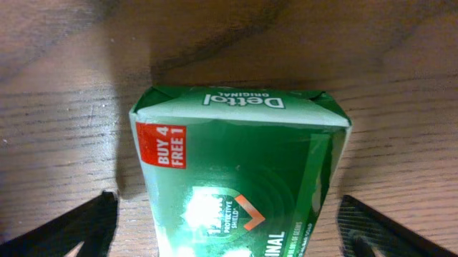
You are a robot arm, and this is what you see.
Q1. My hand camera: how far up or down to the box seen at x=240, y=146 from my aim, in cm?
A1. 4.4 up

Q2. lateral offset of the box from the end effector's fingertips. Give it in cm.
A2. 0.4 right

Q3. What is the distance between the camera and the box, in cm? Just the number.
A3. 5.5

